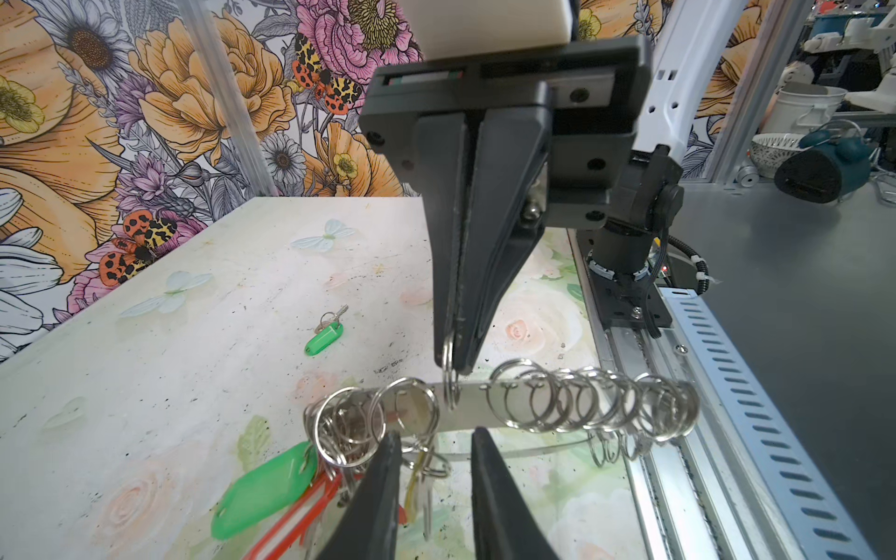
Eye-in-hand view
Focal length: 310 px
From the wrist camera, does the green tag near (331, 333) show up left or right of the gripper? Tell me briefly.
Hmm, left.
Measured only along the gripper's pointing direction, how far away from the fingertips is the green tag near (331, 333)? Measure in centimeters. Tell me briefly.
I'd say 24 cm.
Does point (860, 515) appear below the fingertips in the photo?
Yes.
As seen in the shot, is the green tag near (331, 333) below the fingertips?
No.
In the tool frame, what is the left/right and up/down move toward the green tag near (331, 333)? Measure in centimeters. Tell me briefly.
Move 12 cm to the left and 14 cm down.
